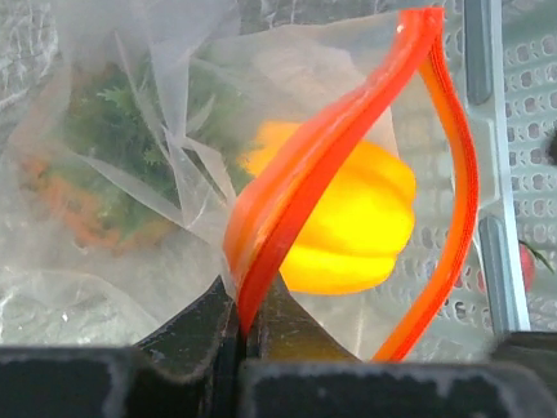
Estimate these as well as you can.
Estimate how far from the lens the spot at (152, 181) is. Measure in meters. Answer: 0.321m
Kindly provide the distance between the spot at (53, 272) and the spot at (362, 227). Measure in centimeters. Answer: 20.3cm
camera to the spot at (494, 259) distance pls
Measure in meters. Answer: 0.259m
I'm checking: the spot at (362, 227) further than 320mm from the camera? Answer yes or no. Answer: No
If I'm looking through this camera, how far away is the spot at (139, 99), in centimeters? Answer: 32.0cm
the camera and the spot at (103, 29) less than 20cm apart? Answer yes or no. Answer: No
